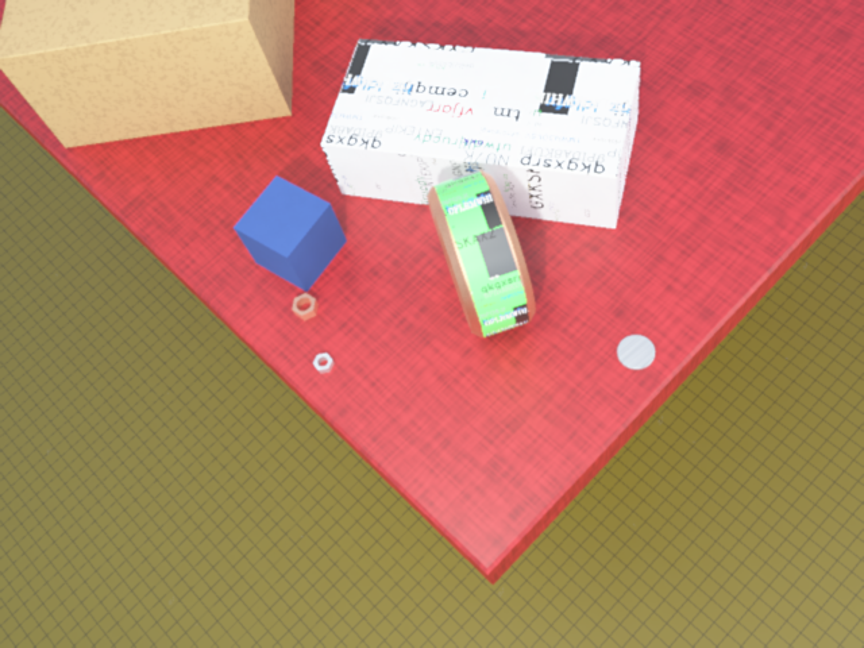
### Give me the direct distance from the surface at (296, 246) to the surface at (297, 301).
1.5 inches.

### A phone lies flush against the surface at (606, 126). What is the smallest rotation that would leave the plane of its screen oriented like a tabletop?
0°.

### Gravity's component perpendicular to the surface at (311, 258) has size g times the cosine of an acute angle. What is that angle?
90°.

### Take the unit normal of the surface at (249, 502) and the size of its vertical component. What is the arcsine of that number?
90°.

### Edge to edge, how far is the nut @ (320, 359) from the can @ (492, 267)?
3.1 inches.

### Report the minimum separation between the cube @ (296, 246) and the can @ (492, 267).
2.3 inches.

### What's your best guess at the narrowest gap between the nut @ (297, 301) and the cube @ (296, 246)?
0.2 inches.

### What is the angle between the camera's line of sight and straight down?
28°.

